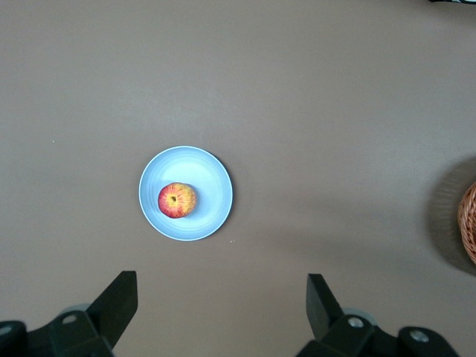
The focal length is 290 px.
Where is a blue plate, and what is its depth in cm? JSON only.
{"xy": [190, 165], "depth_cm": 61.1}
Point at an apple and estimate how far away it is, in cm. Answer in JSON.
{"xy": [177, 197], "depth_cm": 55.9}
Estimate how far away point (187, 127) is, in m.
0.610
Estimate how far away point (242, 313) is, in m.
0.637
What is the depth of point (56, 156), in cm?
64.0
